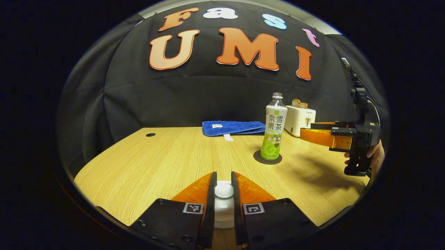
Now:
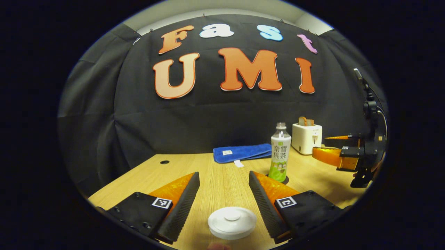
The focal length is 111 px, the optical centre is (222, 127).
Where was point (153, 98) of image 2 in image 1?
[145, 70]
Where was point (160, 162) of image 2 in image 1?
[146, 135]
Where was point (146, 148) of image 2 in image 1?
[133, 121]
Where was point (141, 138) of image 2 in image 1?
[129, 112]
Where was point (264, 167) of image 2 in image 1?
[255, 142]
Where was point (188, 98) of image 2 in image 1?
[182, 69]
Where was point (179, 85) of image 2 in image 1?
[174, 57]
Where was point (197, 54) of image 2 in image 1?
[197, 30]
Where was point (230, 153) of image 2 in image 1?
[220, 127]
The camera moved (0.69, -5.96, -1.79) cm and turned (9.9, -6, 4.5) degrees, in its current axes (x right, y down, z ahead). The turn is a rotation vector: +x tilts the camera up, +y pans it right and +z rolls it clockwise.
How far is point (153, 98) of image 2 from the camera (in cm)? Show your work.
Match in image 1: (145, 70)
Lens distortion: too large to triangulate
Depth ~ 58.8 cm
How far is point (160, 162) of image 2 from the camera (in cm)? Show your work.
Match in image 1: (146, 135)
Lens distortion: too large to triangulate
Depth ~ 54.7 cm
